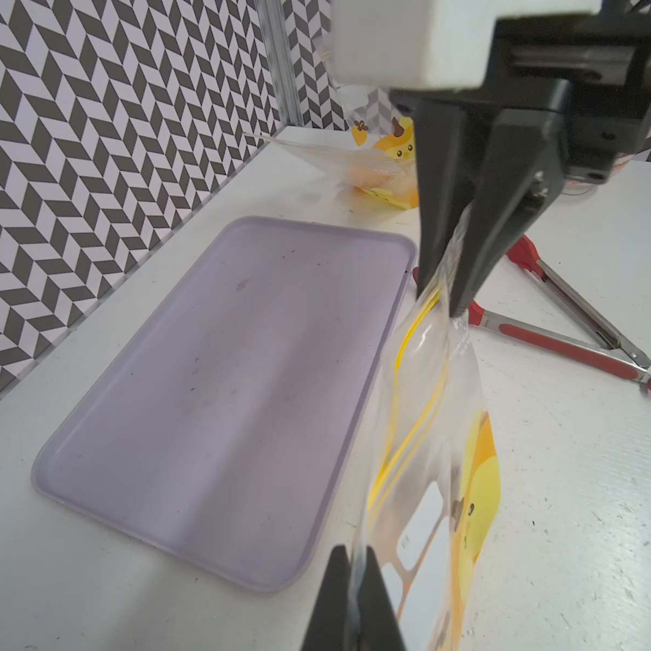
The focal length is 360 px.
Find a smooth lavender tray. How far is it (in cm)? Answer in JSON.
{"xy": [225, 394], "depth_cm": 35.6}
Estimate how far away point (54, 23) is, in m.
0.407
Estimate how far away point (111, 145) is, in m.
0.490
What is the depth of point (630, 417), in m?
0.297
